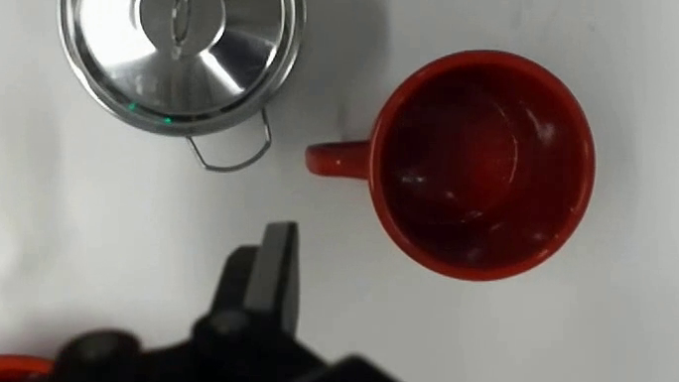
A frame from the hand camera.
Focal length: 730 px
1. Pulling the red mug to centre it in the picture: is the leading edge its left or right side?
left
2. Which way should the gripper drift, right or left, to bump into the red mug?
right
